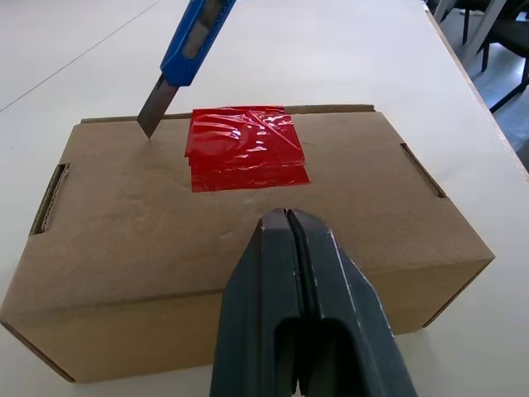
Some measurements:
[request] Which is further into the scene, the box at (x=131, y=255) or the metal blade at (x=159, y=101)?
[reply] Probably the metal blade.
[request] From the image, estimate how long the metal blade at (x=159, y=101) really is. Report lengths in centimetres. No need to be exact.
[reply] It's about 2 cm long.
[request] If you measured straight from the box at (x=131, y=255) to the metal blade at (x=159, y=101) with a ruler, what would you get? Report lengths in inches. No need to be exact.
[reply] Close to 3 in.
